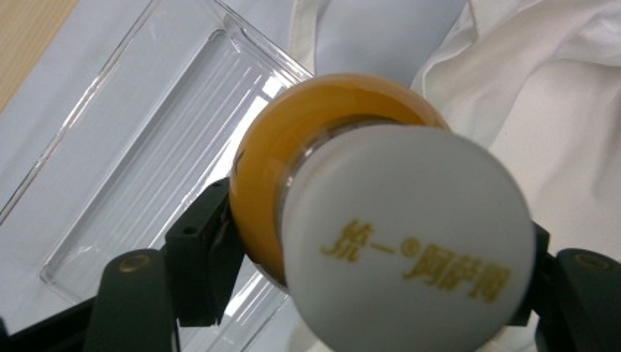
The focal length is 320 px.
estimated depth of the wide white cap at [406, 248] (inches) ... 2.0
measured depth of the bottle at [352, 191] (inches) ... 1.9
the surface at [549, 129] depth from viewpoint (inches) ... 10.0
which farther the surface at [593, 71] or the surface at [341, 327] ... surface at [593, 71]
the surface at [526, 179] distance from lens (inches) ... 10.2
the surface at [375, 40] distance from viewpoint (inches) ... 9.6
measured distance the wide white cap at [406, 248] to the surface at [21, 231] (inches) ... 12.8
